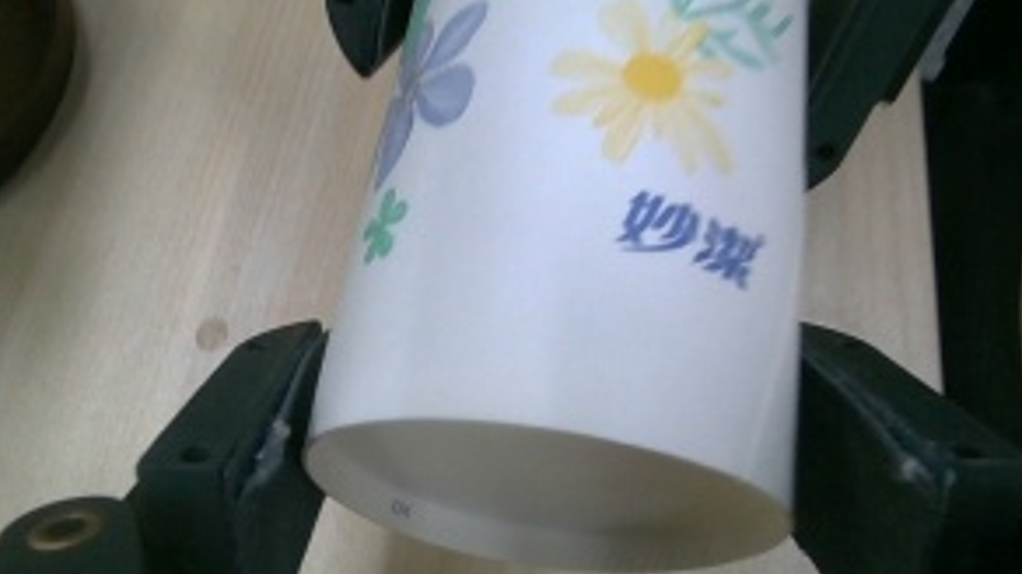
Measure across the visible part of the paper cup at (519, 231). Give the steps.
True size ≈ 4.1 cm
Edge pixels: (366, 226), (800, 241)
Apparent size = sqrt((800 - 366)^2 + (241 - 226)^2) = 434 px
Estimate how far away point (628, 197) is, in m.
0.063
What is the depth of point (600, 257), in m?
0.061
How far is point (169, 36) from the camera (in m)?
0.175
